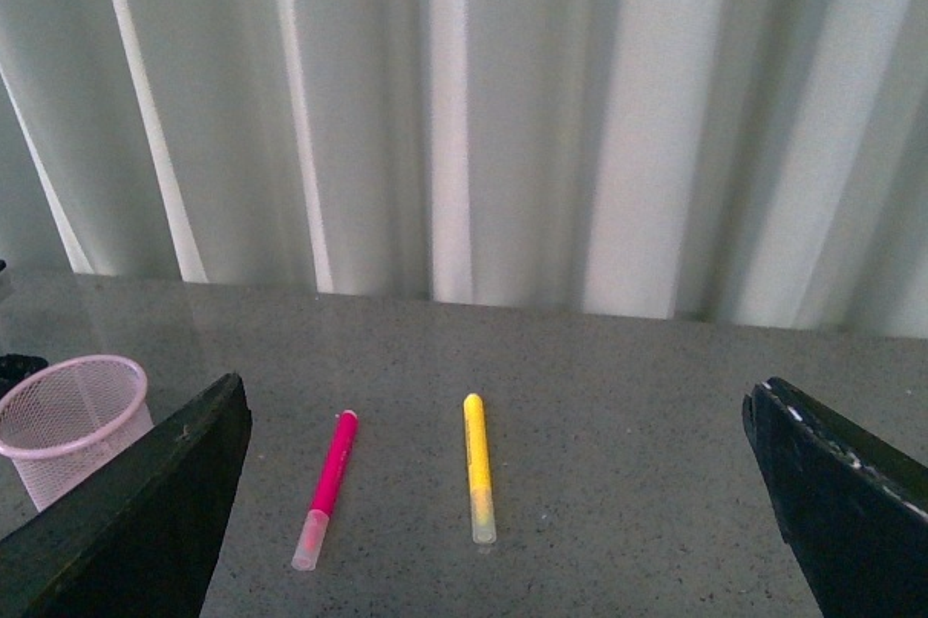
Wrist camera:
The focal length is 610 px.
- If you cut the photo in half but wanted to keep the pink cup, which half would you keep, left or right?
(A) left
(B) right
- (A) left
- If the image gets a direction arrow showing which way the pink cup must move to reach the gripper, does it point right or left?
(A) right
(B) left
- (A) right
